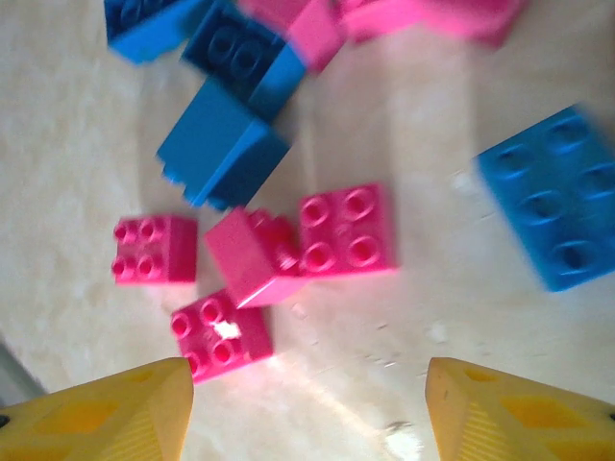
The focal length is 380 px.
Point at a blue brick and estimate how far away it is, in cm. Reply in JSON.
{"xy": [550, 175], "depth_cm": 11.0}
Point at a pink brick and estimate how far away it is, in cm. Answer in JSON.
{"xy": [157, 245], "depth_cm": 16.7}
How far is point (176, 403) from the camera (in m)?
0.083
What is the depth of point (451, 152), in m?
0.142
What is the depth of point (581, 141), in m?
0.107
